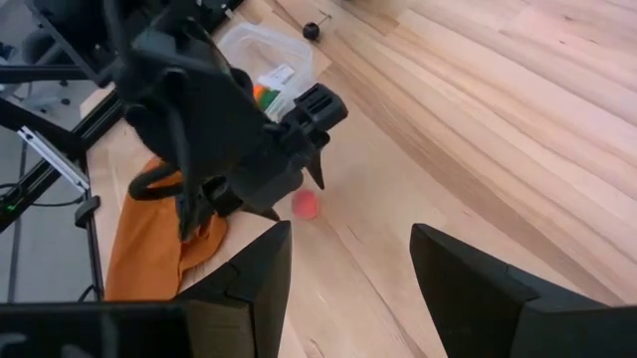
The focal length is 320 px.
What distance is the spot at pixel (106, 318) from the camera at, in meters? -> 0.036
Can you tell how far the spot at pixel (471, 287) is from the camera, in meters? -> 0.075
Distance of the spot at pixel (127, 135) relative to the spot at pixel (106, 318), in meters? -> 0.673
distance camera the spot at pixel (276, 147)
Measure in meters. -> 0.237
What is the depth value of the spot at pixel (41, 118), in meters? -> 0.587
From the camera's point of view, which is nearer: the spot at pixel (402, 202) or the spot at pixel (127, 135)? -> spot at pixel (402, 202)
